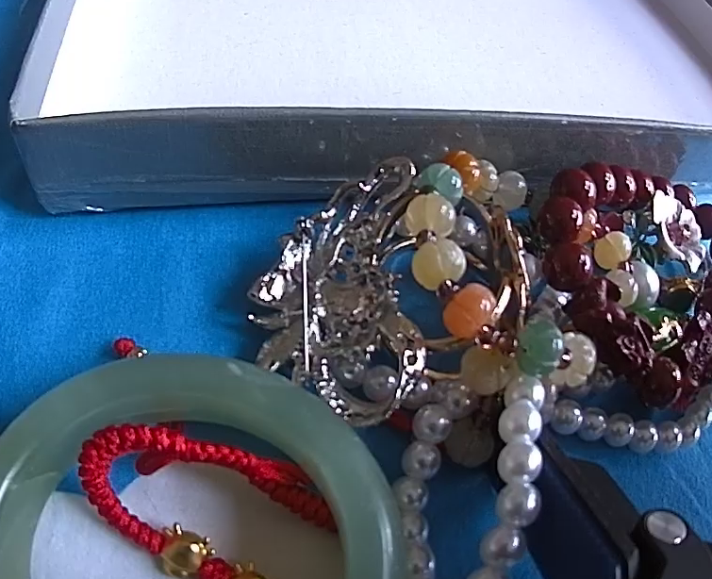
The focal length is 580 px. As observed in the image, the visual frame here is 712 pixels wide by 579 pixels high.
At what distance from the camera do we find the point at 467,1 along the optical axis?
0.216 metres

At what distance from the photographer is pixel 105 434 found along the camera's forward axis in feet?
0.306

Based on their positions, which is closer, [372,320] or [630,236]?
[372,320]

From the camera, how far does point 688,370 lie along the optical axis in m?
0.125

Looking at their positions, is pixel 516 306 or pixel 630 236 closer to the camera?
pixel 516 306

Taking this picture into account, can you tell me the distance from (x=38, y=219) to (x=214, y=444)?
80mm

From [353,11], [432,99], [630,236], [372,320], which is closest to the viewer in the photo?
[372,320]

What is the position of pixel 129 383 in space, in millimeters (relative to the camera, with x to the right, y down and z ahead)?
(-39, 17, 96)

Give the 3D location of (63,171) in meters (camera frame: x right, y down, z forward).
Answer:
(-0.068, -0.028, 0.122)

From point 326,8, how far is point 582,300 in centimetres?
14.1

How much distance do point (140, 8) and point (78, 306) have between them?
12.4 centimetres

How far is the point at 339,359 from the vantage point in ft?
0.375

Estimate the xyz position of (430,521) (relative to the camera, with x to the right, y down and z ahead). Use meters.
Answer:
(0.016, 0.046, 0.111)

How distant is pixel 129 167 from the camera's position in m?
0.127

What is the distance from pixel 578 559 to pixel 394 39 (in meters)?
0.172

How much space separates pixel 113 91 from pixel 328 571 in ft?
0.469

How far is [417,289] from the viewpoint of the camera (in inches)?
4.92

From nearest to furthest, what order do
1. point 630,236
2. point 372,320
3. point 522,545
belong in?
point 522,545 < point 372,320 < point 630,236

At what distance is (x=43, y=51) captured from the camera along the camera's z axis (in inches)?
5.05

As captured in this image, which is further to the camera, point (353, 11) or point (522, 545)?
point (353, 11)

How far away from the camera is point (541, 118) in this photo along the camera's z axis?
140mm

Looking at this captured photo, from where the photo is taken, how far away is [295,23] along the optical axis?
189 mm

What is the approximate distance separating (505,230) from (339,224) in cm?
3.6
